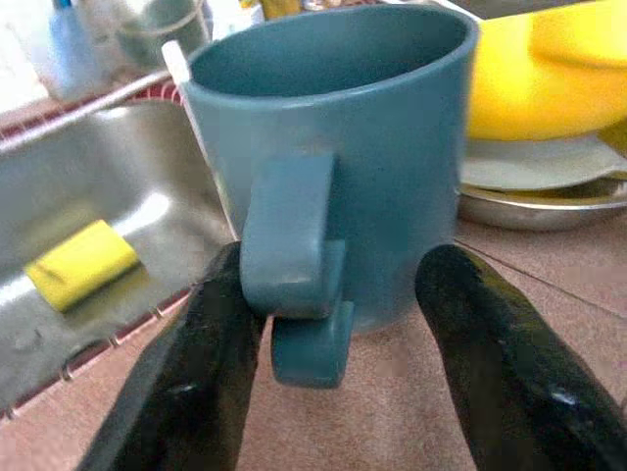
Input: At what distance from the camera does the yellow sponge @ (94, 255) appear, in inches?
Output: The depth is 16.9 inches.
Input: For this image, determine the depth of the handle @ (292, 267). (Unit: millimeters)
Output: Approximately 70 millimeters.
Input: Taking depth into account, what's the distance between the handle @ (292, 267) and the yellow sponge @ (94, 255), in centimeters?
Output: Somewhere around 43.0 centimeters.
